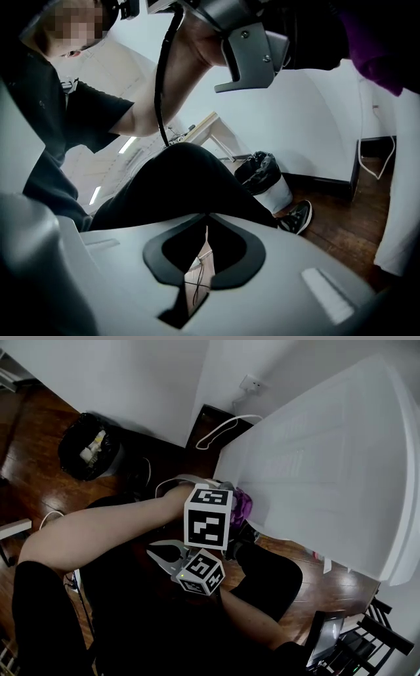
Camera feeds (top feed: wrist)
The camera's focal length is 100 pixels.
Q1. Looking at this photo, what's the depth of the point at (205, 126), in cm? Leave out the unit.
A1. 94.0

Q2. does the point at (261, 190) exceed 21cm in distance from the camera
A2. yep

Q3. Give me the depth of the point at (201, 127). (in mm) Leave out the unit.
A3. 934

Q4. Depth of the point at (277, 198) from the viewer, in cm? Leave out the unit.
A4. 43.3

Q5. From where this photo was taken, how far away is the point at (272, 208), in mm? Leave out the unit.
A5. 455

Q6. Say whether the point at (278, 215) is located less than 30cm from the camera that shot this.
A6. nope

